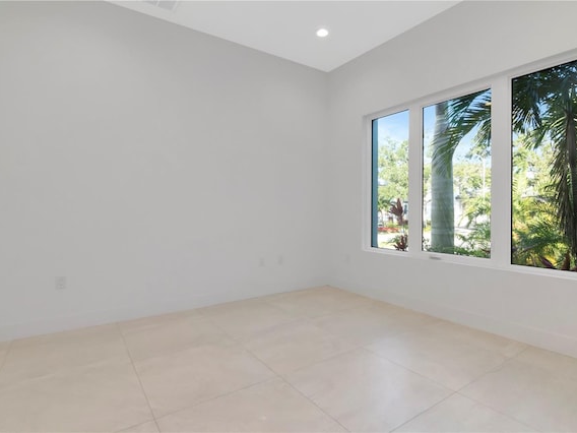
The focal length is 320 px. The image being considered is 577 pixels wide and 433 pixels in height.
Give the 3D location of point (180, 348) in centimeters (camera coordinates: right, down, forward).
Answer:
(-88, 107, 260)

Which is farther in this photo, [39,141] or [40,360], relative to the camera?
[39,141]

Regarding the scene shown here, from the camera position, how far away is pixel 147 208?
3.39 metres

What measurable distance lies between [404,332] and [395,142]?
7.48 ft

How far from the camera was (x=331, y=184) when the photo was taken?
4687mm

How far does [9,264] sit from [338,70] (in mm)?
4390

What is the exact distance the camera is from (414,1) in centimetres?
307

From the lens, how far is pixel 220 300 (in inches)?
151

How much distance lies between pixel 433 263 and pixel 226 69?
10.7ft

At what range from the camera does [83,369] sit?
7.38 ft

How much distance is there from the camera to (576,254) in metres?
2.50

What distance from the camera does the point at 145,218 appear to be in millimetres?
3379

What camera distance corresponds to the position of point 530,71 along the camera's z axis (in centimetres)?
272

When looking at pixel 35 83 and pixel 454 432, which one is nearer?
pixel 454 432

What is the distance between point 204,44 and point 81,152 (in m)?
1.84

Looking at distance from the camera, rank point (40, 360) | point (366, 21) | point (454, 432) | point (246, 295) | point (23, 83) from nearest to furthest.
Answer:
point (454, 432) → point (40, 360) → point (23, 83) → point (366, 21) → point (246, 295)

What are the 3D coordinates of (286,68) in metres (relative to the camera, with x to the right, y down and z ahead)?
(-0.02, -2.03, 4.36)

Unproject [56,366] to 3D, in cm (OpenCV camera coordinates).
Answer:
(-167, 108, 229)

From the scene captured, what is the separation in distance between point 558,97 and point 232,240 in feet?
11.3

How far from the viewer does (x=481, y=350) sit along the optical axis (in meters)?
2.51

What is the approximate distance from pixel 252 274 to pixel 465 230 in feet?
8.20

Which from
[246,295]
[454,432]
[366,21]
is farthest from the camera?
[246,295]

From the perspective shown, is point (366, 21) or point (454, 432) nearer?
point (454, 432)
